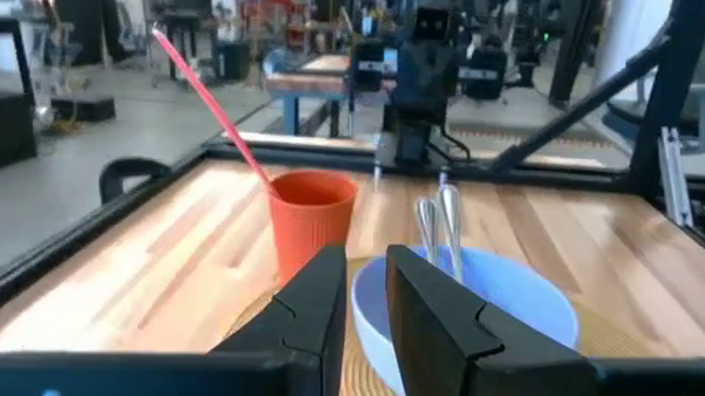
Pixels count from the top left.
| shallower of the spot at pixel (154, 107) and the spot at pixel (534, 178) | The spot at pixel (534, 178) |
